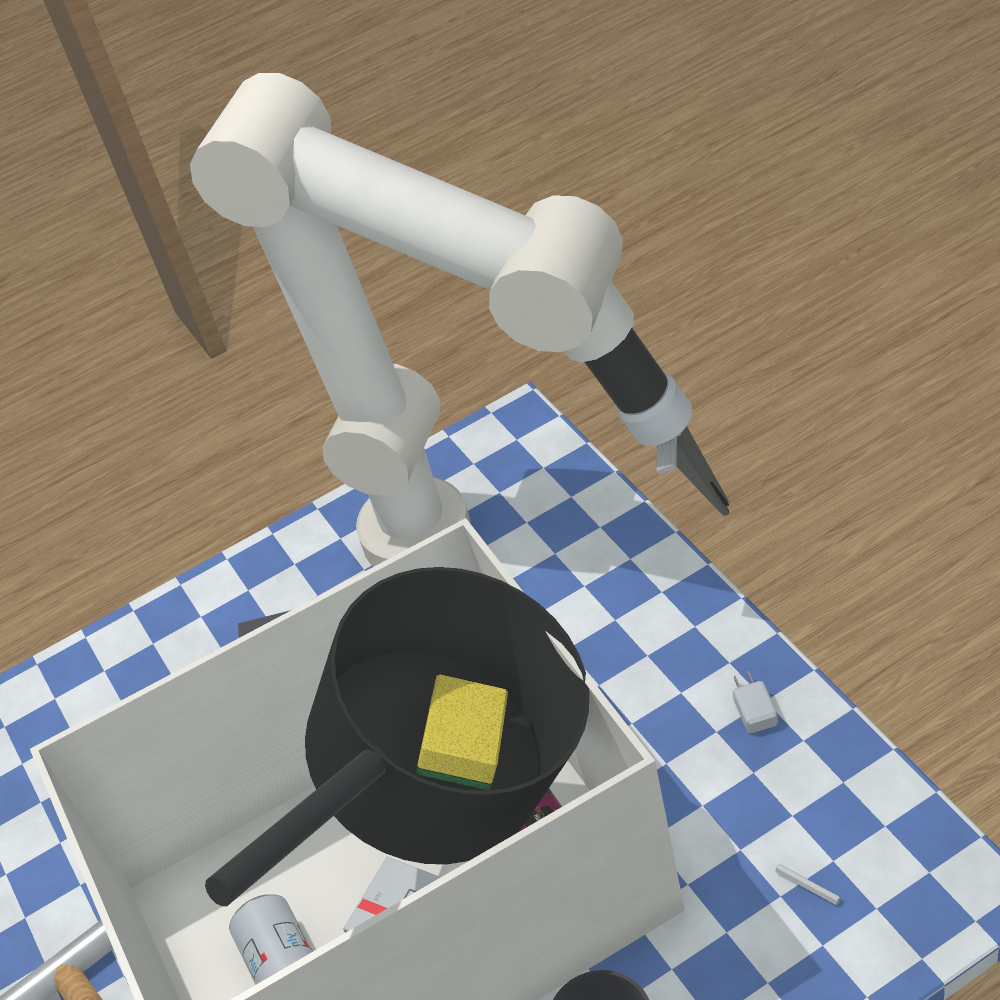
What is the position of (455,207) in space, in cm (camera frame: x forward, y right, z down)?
(132.7, -3.6, -23.3)

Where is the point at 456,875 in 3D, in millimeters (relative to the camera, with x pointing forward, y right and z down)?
(1175, -31, 265)

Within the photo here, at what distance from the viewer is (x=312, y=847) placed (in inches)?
57.91

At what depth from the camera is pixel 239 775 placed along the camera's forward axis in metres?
1.456

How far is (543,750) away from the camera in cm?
133.8

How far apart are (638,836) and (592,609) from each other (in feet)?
1.217

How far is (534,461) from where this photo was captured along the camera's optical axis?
1751 millimetres

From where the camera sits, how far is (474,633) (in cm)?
135.6

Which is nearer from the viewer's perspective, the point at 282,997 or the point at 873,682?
the point at 282,997

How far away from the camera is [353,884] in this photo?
1.438m

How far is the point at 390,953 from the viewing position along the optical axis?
1.192 meters

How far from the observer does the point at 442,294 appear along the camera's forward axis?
324.9 cm

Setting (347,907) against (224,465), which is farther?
(224,465)

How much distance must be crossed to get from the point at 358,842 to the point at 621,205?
2107 mm

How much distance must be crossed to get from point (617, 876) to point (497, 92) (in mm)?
2694

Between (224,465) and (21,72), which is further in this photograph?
(21,72)

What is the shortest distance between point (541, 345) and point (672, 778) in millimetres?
402
